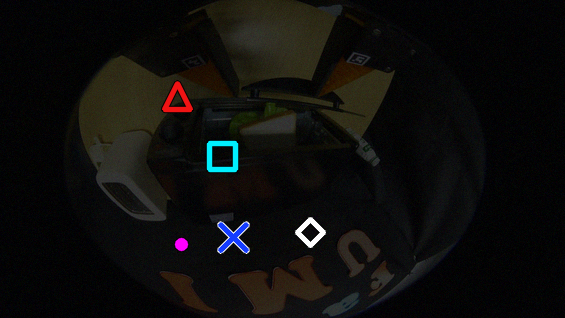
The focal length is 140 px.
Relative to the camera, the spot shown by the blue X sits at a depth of 440 mm.
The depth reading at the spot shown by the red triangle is 210 mm.
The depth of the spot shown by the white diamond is 535 mm.
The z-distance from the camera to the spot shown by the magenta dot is 330 mm.
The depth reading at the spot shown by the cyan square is 140 mm.
